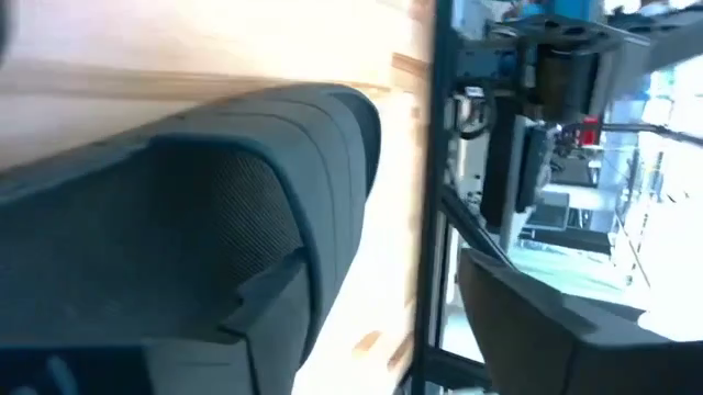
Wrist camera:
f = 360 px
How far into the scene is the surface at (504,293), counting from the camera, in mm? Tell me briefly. The distance between the lens and the surface at (504,293) is 78 millimeters.
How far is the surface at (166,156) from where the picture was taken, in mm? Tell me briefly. Looking through the camera, the surface at (166,156) is about 114 millimeters away.
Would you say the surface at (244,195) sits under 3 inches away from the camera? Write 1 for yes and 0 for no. 0
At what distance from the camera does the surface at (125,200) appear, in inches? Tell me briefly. In camera coordinates, the surface at (125,200) has a depth of 4.3 inches.
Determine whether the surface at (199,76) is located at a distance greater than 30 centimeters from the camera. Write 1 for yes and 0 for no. 0
